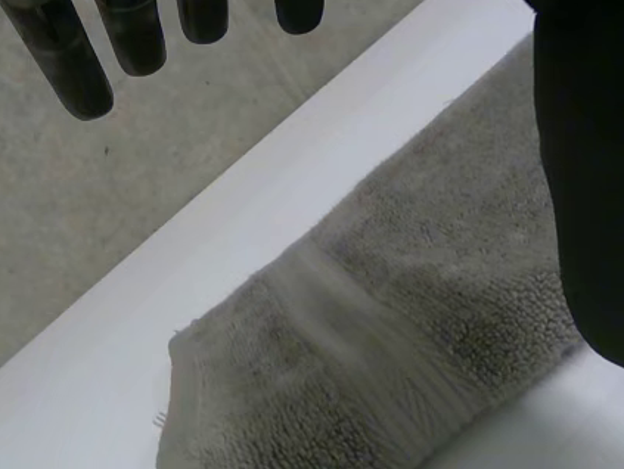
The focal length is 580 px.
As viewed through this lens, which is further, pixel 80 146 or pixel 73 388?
pixel 80 146

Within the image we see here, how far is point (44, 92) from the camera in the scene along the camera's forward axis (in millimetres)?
581

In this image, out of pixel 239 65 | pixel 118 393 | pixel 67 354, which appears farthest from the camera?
pixel 239 65

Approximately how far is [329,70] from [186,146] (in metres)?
0.193

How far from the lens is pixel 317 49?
26.87 inches

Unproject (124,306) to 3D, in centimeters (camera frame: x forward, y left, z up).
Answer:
(53.5, 17.3, -6.6)

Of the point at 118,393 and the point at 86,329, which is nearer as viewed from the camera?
the point at 118,393

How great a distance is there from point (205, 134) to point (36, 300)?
0.254 m

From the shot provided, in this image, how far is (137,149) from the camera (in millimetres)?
625

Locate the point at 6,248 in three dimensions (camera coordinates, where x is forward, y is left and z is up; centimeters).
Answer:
(59.5, 31.3, -1.5)

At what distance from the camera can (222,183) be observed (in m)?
0.642

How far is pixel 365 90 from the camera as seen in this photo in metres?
0.607

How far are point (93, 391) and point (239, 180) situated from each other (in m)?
0.268

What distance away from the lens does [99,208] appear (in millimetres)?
622

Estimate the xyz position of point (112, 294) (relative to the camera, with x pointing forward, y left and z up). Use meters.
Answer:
(0.578, 0.199, -0.060)

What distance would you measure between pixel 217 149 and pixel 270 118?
0.237 feet

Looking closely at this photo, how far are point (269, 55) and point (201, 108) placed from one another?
3.90 inches

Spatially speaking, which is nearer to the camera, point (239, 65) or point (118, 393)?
point (118, 393)

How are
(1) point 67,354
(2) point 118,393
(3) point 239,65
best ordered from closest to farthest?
(2) point 118,393, (1) point 67,354, (3) point 239,65

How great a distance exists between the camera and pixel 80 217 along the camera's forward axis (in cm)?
61.6

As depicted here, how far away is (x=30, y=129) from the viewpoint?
1.910 feet

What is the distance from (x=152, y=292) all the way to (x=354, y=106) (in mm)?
269

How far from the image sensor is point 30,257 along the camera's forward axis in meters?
0.605
